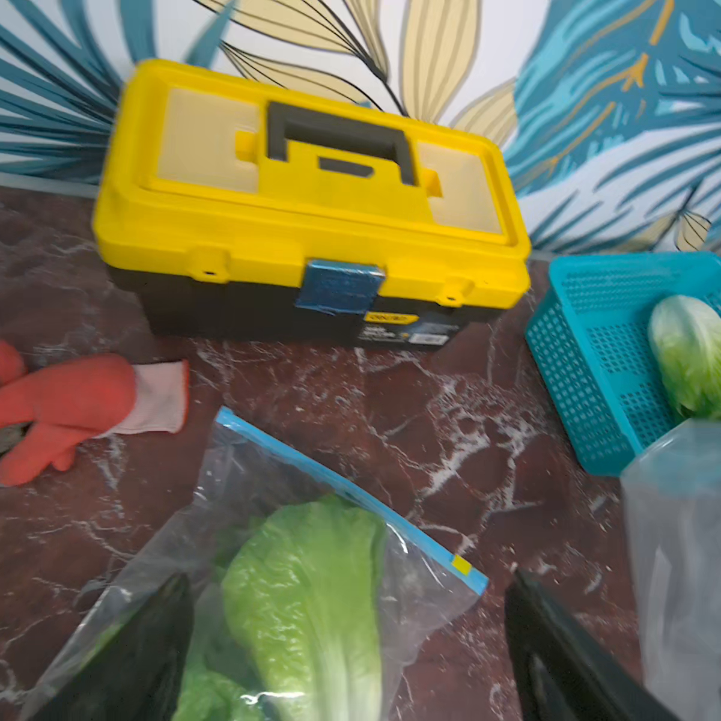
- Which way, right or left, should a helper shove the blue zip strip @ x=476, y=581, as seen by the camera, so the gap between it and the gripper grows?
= right
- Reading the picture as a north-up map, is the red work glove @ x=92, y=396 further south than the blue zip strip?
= no
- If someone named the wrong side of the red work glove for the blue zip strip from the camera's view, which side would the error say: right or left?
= left
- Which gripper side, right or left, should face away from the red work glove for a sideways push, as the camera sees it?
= right
